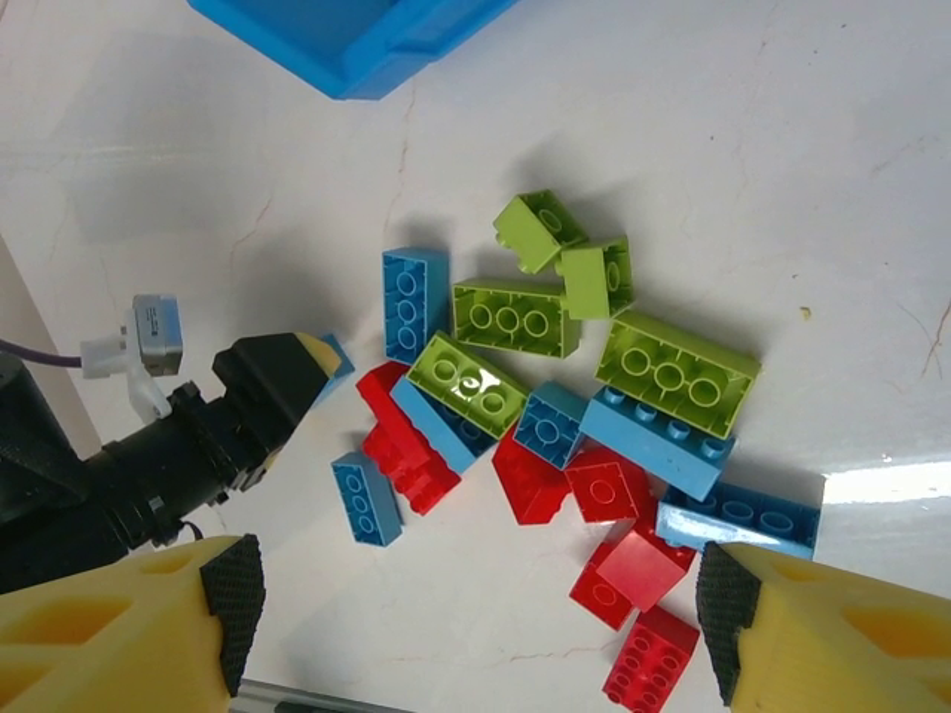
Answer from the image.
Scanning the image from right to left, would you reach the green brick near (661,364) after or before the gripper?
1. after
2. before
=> 2. before
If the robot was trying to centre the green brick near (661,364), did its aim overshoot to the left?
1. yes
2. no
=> 1. yes
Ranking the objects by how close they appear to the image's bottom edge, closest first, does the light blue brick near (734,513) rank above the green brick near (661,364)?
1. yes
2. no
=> 1. yes
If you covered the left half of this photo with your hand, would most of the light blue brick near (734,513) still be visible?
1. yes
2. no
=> 1. yes
